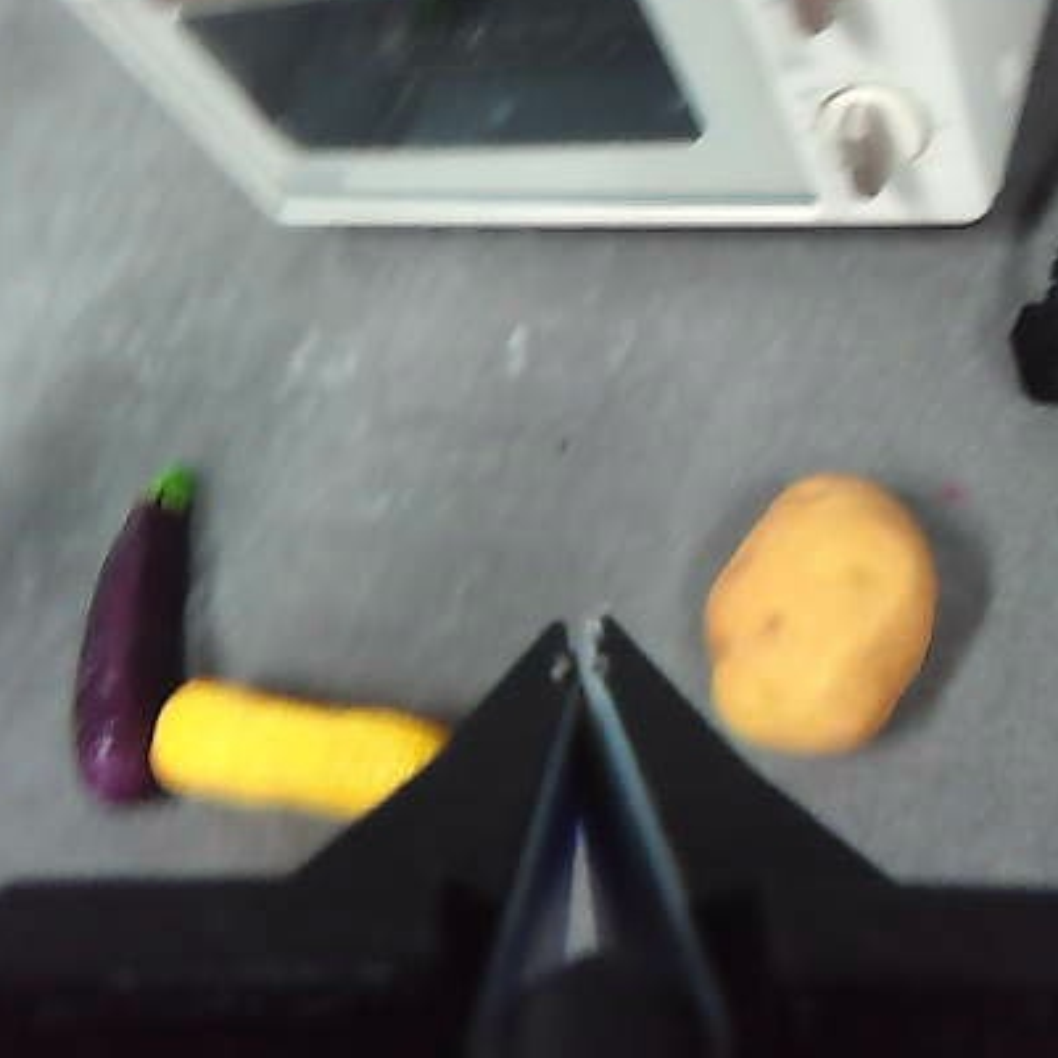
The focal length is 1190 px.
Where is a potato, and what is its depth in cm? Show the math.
Position in the image: (821, 602)
Edge pixels: (747, 736), (895, 499)
Apparent span = √((895 − 747)² + (736 − 499)²) = 279 px
True span ≈ 8.7 cm
Distance from the camera = focal length × true span / apparent span = 1190 × 8.7 / 279 = 37.1 cm
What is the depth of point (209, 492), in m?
0.568
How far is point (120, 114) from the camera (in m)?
0.811
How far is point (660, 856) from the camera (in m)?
0.083
